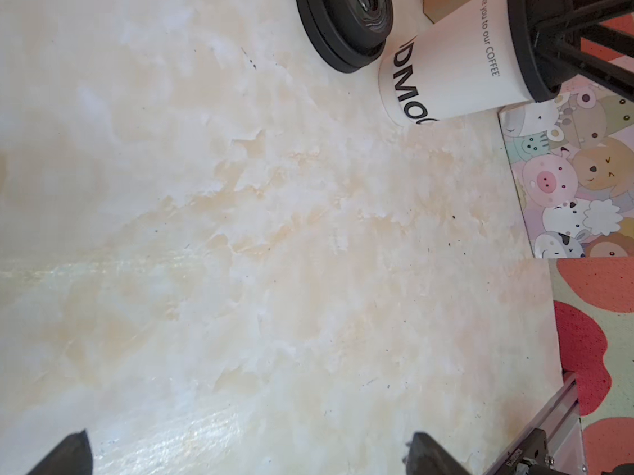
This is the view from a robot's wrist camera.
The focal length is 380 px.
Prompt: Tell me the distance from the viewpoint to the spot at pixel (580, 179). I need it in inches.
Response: 21.5in

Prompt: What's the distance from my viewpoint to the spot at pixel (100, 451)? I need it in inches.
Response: 5.9in

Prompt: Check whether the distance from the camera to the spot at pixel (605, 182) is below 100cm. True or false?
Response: true

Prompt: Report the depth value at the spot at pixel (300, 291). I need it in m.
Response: 0.250m

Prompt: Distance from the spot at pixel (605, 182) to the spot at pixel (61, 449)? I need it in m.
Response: 0.618m

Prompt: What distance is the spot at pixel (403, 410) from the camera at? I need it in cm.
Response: 33.0cm

